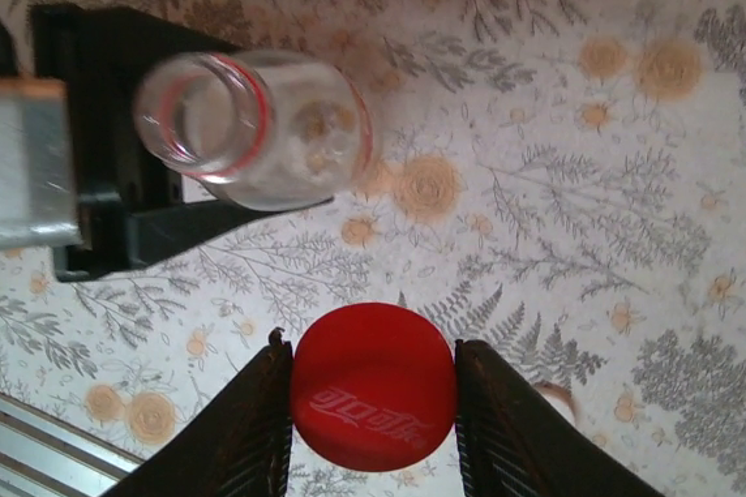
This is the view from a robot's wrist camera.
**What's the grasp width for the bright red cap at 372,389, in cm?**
2.9 cm

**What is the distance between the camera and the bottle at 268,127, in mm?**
124 mm

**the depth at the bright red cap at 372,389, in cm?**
8.5 cm

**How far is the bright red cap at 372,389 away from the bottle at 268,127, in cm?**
6.7 cm

